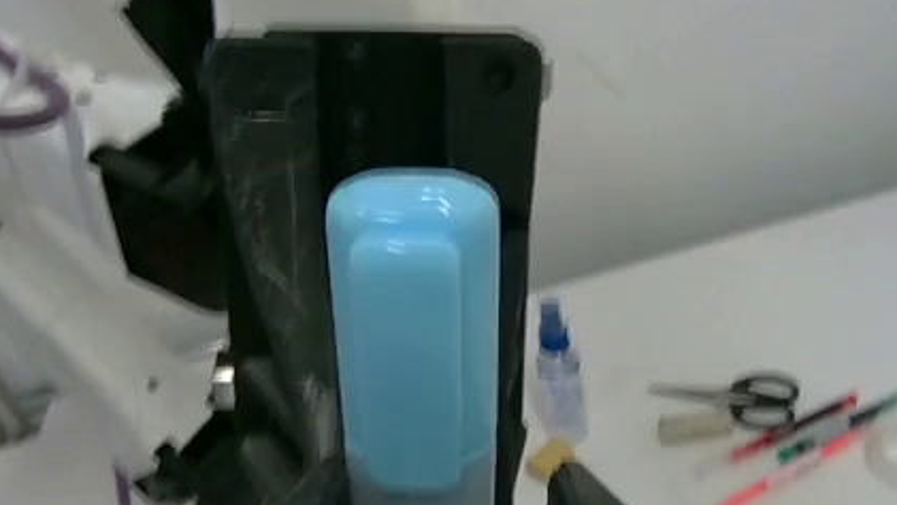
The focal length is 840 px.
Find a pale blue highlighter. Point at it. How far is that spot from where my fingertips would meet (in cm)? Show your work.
Where the fingertips would meet: at (455, 483), depth ≈ 14.9 cm
Pale blue highlighter: at (410, 229), depth ≈ 11.2 cm
Ahead = object depth - fingertip depth = 11.2 - 14.9 = -3.7 cm
Right of the fingertips ≈ -0.6 cm
Down from the fingertips ≈ -4.0 cm
Total distance = √(ahead² + right² + down²) = √((-3.7)² + (-0.6)² + (-4.0)²) = 5.5 cm
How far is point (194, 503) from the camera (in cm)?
48.5
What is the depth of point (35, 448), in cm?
78.2
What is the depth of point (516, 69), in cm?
18.0
